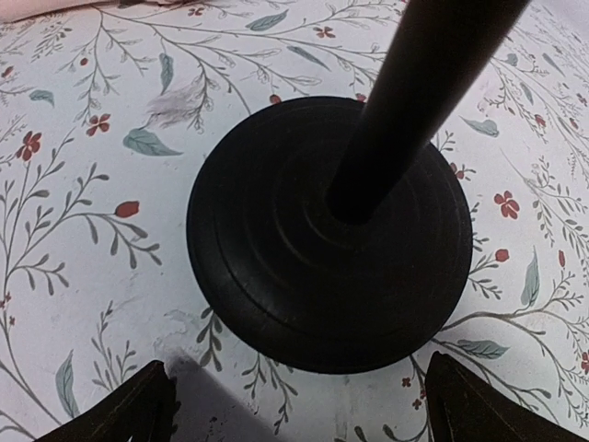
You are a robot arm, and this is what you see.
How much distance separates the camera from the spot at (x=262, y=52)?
approximately 0.157 metres
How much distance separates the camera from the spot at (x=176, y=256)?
approximately 0.113 metres
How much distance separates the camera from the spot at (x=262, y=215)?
approximately 0.100 metres
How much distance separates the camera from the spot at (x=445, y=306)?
approximately 0.103 metres
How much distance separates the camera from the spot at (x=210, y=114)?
approximately 0.138 metres
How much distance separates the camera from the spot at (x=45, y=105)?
approximately 0.134 metres
